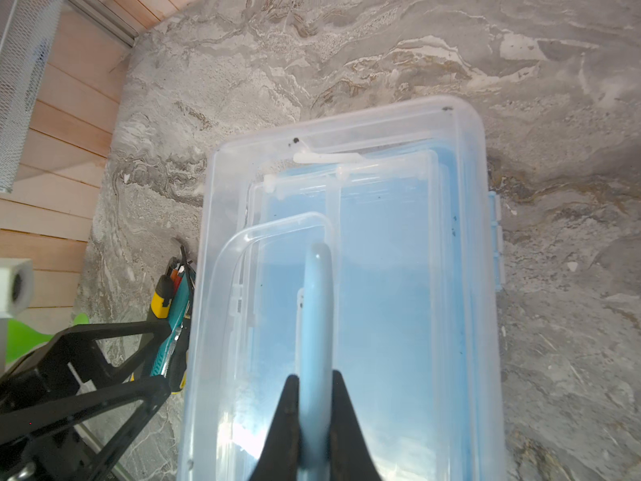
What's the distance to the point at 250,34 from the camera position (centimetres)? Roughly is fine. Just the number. 38
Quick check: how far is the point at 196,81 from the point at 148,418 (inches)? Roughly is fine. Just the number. 18
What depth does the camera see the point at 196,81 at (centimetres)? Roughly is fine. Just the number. 43
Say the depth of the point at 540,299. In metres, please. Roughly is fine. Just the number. 0.19
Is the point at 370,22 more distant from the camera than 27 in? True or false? false
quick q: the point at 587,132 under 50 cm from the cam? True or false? true
